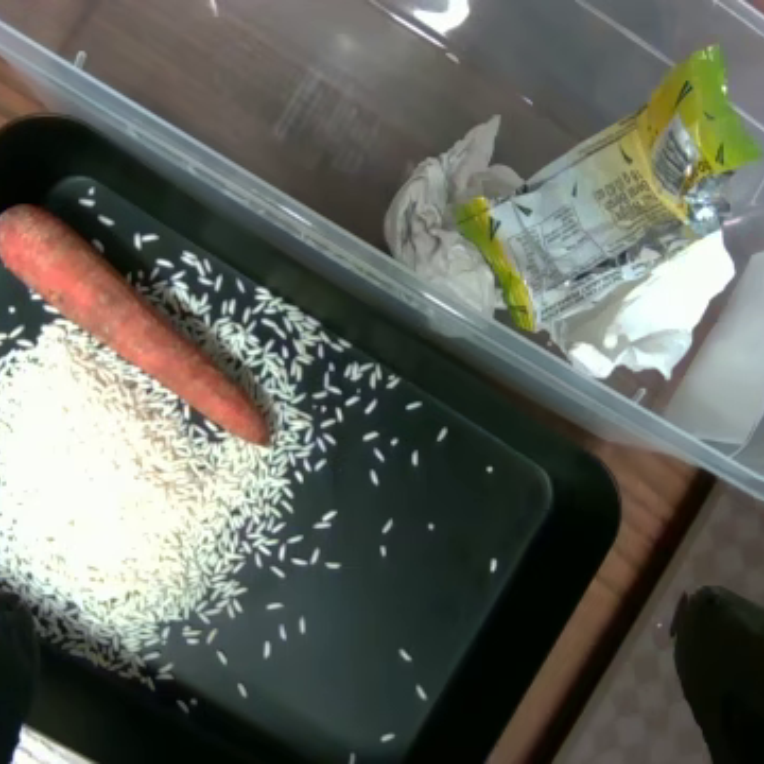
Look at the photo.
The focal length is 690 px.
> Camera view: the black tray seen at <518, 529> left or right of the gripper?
Right
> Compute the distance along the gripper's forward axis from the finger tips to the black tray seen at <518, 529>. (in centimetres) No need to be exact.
17 centimetres
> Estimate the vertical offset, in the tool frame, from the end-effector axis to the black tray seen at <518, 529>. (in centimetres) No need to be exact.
Down: 12 centimetres
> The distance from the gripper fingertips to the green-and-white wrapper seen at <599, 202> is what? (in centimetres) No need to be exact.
22 centimetres
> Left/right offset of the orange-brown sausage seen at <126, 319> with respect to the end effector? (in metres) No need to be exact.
Left: 0.08 metres
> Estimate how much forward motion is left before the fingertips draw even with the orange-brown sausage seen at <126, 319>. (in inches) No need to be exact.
7 inches
